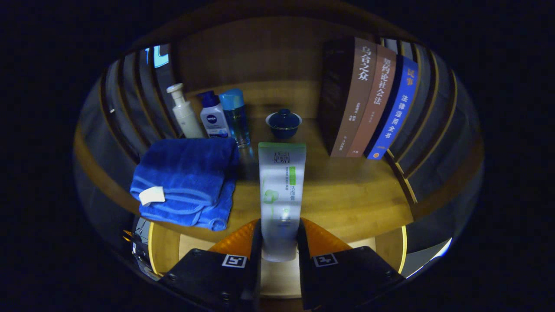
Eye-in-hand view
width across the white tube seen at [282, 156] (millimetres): 33
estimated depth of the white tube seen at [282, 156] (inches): 4.2
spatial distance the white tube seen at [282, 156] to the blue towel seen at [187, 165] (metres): 0.157
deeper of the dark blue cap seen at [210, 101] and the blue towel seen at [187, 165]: dark blue cap
